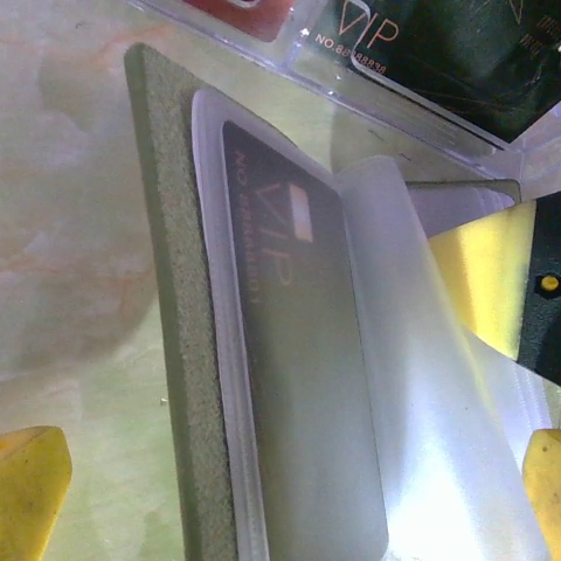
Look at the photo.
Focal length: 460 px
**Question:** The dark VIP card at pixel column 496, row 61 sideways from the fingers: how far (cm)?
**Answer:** Right 6.1 centimetres.

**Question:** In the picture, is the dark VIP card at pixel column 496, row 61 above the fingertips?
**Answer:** Yes.

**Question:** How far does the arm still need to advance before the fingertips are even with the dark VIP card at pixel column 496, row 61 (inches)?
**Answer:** 3.5 inches.

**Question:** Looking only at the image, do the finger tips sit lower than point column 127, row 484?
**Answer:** No.

